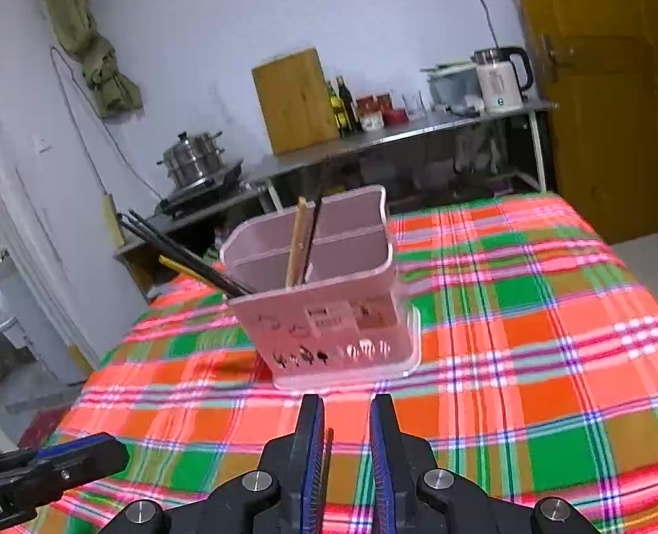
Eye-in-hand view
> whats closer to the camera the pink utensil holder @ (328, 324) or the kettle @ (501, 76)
the pink utensil holder
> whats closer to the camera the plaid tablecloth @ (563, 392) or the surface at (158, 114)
the plaid tablecloth @ (563, 392)
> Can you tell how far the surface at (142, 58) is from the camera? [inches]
60.2 inches
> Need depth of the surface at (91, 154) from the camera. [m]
1.388 meters
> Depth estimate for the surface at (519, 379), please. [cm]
26.3 centimeters
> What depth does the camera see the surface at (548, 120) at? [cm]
126.0 centimeters
